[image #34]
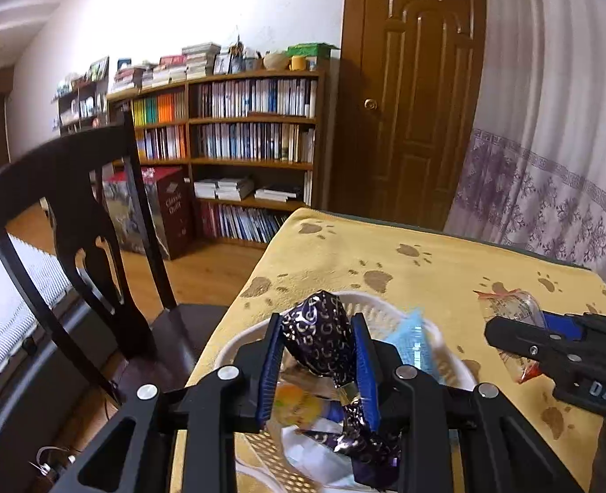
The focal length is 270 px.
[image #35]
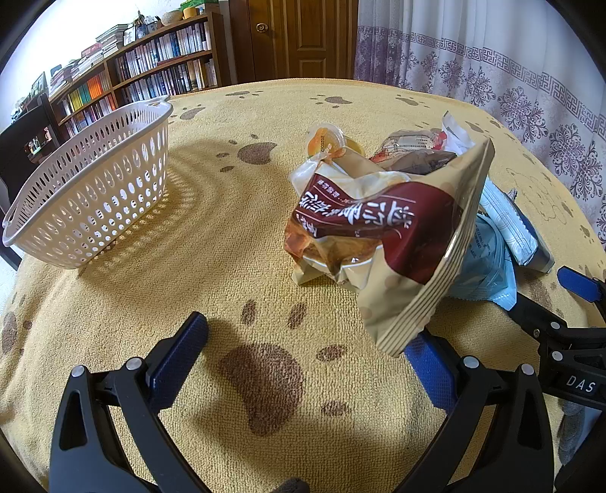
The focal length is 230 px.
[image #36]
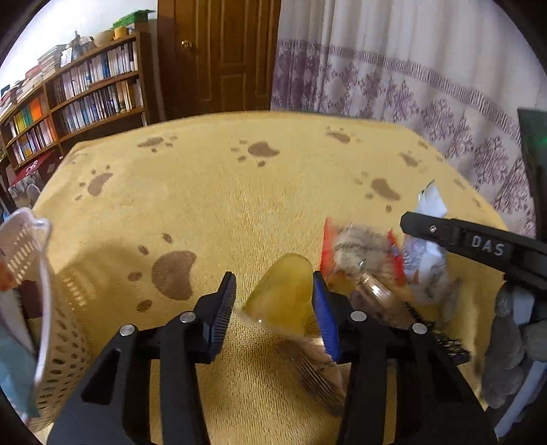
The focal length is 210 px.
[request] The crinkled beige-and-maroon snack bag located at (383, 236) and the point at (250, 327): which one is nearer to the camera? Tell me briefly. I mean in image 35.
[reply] The crinkled beige-and-maroon snack bag located at (383, 236) is the nearer one.
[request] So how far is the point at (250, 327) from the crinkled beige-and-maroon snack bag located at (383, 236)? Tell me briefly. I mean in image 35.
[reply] Somewhere around 8.0 cm.
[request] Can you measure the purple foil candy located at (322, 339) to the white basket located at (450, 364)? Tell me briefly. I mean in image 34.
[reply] 14.4 cm or so.
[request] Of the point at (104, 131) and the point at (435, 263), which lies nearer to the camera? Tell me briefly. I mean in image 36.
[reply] Closer: the point at (435, 263)
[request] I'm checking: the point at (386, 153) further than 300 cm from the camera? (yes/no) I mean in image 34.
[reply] No
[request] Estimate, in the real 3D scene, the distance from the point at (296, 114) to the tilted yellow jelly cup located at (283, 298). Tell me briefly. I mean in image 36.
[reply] ~36.0 cm
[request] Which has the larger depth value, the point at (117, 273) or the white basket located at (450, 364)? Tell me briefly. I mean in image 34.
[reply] It would be the point at (117, 273).
